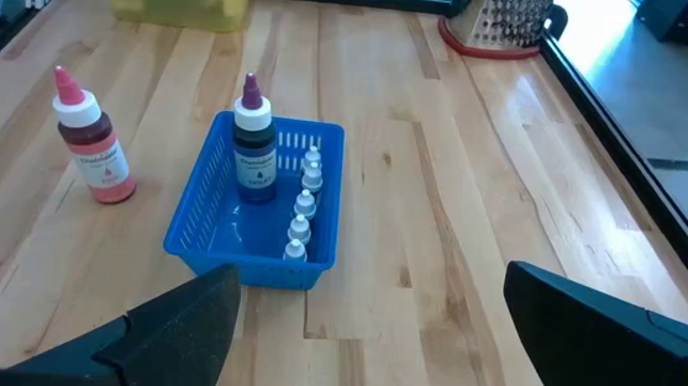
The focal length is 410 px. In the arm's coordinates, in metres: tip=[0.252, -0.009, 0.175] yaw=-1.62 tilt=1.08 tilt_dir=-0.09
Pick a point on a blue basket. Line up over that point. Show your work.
Blue basket: at (225, 231)
Going straight down, the gripper lands: below the picture
Offset right in the picture: about -0.100 m
Offset up in the picture: about 0.159 m
Picture right, in the arm's axes = (cos(yaw), sin(yaw)) = (cos(-1.62), sin(-1.62)) = (-0.049, -0.999)
Picture up, in the arm's axes = (-sin(yaw), cos(yaw)) = (0.999, -0.049)
Move = offset right * picture right + offset up * picture up = -0.100 * (-0.049, -0.999) + 0.159 * (0.999, -0.049) = (0.164, 0.092) m
New position = tip + move = (0.252, -0.009) + (0.164, 0.092) = (0.416, 0.083) m
Length of the move = sqrt(0.164^2 + 0.092^2) = 0.188 m
Already lined up (within 0.02 m)? 0.188 >= 0.02, so no
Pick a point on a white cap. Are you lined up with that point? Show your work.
White cap: at (299, 232)
Going straight down, the gripper lands: below the picture
Offset right in the picture: about -0.035 m
Offset up in the picture: about 0.131 m
Picture right, in the arm's axes = (cos(yaw), sin(yaw)) = (cos(-1.62), sin(-1.62)) = (-0.049, -0.999)
Picture up, in the arm's axes = (-sin(yaw), cos(yaw)) = (0.999, -0.049)
Move = offset right * picture right + offset up * picture up = -0.035 * (-0.049, -0.999) + 0.131 * (0.999, -0.049) = (0.133, 0.029) m
New position = tip + move = (0.252, -0.009) + (0.133, 0.029) = (0.385, 0.020) m
Length of the move = sqrt(0.133^2 + 0.029^2) = 0.136 m
Lined up (within 0.02 m)? 0.136 >= 0.02, so no
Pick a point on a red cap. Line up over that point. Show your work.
Red cap: at (71, 94)
Going straight down, the gripper lands: below the picture
Offset right in the picture: about -0.196 m
Offset up in the picture: about 0.189 m
Picture right, in the arm's axes = (cos(yaw), sin(yaw)) = (cos(-1.62), sin(-1.62)) = (-0.049, -0.999)
Picture up, in the arm's axes = (-sin(yaw), cos(yaw)) = (0.999, -0.049)
Move = offset right * picture right + offset up * picture up = -0.196 * (-0.049, -0.999) + 0.189 * (0.999, -0.049) = (0.198, 0.187) m
New position = tip + move = (0.252, -0.009) + (0.198, 0.187) = (0.450, 0.178) m
Length of the move = sqrt(0.198^2 + 0.187^2) = 0.272 m
Already lined up (within 0.02 m)? 0.272 >= 0.02, so no
